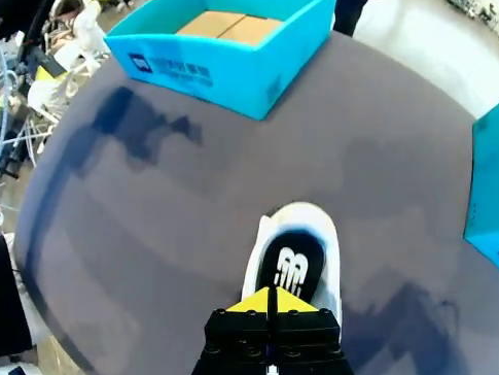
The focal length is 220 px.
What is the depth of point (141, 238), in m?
0.28
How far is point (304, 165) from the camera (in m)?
0.30
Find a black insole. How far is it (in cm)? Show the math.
Position in the image: (292, 264)
Edges: (263, 255), (322, 270)
Apparent size = sqrt((322 - 263)**2 + (270 - 255)**2) = 61 px
Physical size ~ 5.7 cm
Depth = focal length * physical size / apparent size = 220 * 5.7 / 61 = 20.6 cm
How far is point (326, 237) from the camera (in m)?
0.18
